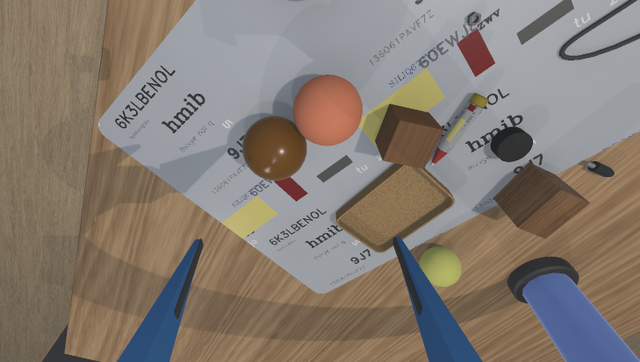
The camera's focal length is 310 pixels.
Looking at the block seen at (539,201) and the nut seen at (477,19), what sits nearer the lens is the nut.
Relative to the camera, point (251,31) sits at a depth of 29 centimetres.
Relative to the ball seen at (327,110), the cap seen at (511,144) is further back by 8 centimetres.
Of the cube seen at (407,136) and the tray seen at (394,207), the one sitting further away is the tray.
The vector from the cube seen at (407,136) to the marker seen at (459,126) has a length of 7 centimetres.
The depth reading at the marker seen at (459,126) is 33 centimetres.
